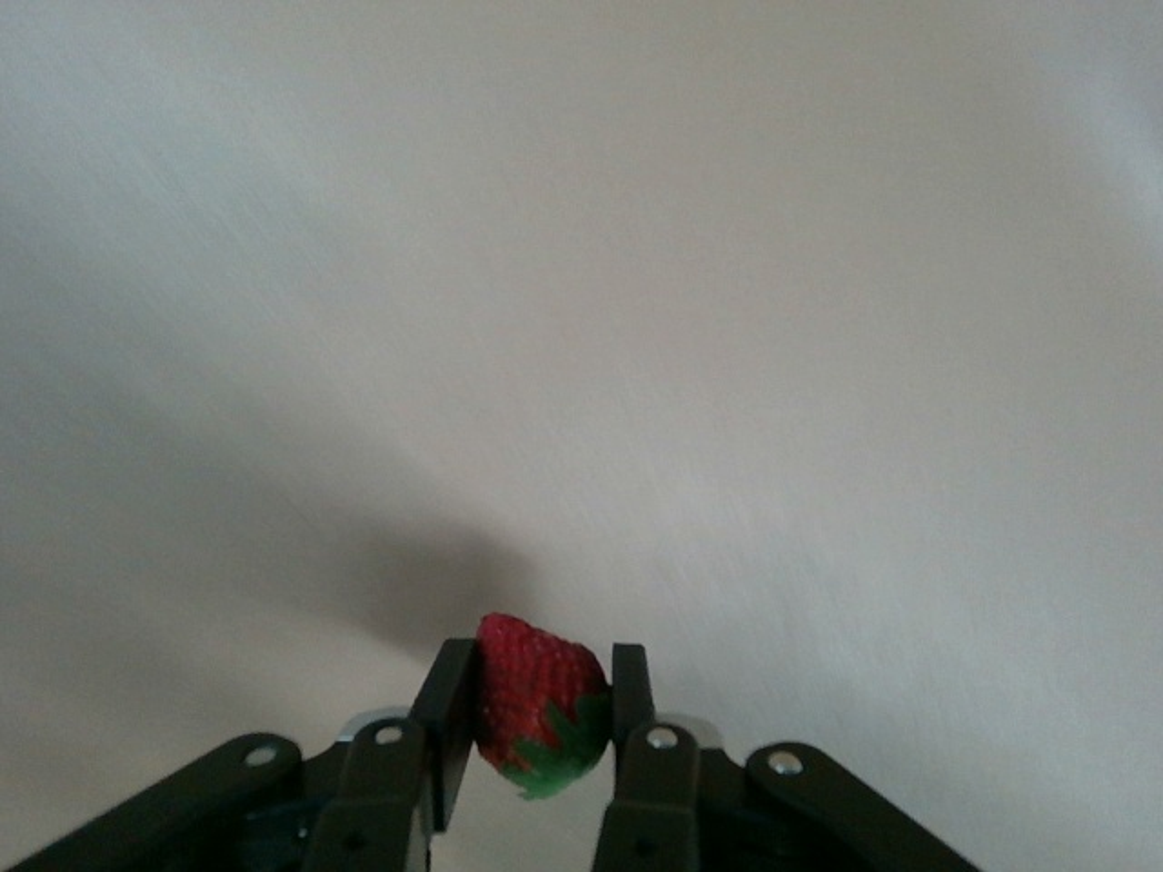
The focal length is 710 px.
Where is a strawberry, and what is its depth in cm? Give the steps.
Pixel: (531, 700)
Opposite edges: (542, 798), (546, 633)
Size in the image = sqrt((546 - 542)**2 + (798 - 633)**2) = 165 px
True size ~ 3.2 cm
Distance from the camera = focal length * true size / size in the image = 710 * 3.2 / 165 = 13.8 cm
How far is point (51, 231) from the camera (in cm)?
16.9
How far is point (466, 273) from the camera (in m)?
0.187
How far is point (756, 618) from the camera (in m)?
0.206
